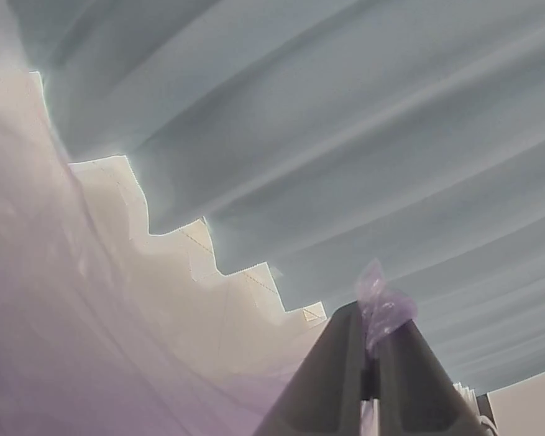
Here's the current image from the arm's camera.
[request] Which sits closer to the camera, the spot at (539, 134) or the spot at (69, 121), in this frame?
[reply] The spot at (539, 134)
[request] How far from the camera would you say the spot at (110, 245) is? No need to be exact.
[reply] Approximately 54 cm
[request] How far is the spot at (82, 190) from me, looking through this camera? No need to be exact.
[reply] Approximately 52 cm
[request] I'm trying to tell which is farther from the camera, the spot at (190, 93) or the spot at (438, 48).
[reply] The spot at (190, 93)
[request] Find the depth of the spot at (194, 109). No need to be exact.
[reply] Approximately 48 cm
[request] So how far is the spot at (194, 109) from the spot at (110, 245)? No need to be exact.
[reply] Approximately 26 cm
